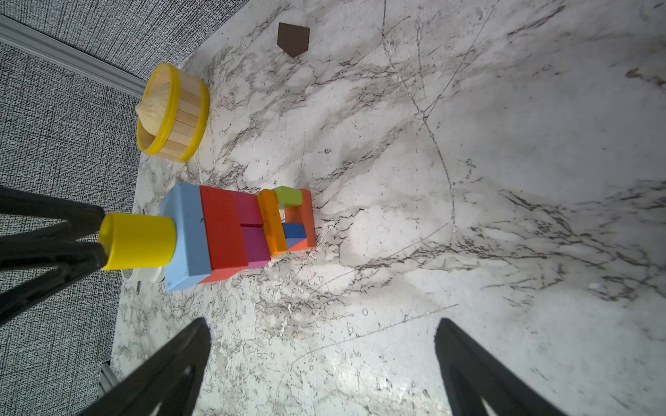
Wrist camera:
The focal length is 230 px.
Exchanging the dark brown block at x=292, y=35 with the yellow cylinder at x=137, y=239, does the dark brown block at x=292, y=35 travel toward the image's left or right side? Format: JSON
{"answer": "left"}
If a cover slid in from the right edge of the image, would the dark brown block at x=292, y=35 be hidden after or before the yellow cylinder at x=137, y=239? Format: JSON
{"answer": "before"}
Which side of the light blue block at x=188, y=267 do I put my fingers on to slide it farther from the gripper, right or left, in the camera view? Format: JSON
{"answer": "right"}
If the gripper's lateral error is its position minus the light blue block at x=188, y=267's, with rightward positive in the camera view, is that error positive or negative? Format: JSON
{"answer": "positive"}
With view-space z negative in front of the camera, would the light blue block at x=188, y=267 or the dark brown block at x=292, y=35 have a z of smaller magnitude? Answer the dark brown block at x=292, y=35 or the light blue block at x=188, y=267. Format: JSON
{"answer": "the light blue block"}
